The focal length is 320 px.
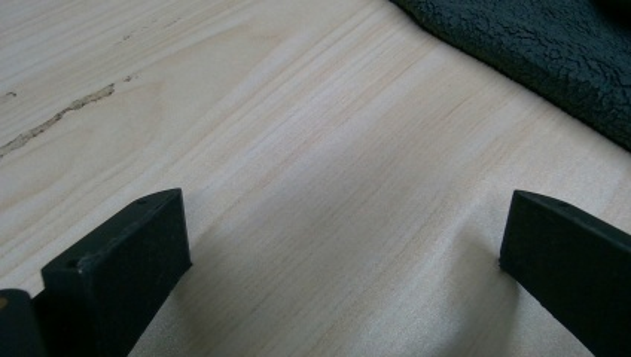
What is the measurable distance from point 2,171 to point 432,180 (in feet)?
0.49

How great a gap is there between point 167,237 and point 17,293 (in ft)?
0.09

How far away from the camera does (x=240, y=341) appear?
0.291ft

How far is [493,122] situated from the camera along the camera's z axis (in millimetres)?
121

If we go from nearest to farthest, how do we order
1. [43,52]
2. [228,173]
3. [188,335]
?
[188,335], [228,173], [43,52]

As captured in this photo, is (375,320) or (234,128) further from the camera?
(234,128)

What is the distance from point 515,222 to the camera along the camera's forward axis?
82 mm

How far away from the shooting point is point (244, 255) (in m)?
0.10

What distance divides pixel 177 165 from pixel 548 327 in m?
0.12

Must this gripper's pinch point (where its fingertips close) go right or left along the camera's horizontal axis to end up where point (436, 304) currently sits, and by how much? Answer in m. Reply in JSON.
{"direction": "right", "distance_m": 0.025}

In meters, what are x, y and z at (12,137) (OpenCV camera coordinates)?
(-0.112, -0.015, 0.119)

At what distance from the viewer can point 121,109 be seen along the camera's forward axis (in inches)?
4.90

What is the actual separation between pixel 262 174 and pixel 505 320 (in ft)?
0.28

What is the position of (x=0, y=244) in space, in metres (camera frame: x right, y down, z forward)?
(-0.099, 0.021, 0.101)

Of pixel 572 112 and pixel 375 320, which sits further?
pixel 572 112

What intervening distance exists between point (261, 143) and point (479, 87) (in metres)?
0.09

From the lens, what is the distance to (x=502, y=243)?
0.10m

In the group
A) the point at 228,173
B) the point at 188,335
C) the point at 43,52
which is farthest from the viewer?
the point at 43,52

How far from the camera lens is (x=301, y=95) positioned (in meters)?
0.13

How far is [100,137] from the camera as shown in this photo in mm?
119

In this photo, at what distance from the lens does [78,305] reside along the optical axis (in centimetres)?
5.1

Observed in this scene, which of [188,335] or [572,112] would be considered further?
[572,112]

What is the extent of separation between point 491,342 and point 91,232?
102 mm

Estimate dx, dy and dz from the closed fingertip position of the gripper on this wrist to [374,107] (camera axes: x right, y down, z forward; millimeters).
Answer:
(13, -35, 11)

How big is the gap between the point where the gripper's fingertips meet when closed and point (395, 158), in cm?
2.4

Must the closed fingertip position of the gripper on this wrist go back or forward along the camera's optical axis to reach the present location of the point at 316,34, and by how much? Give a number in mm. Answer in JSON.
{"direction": "forward", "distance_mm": 29}

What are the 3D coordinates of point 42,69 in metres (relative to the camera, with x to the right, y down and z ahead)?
(-0.114, -0.046, 0.134)
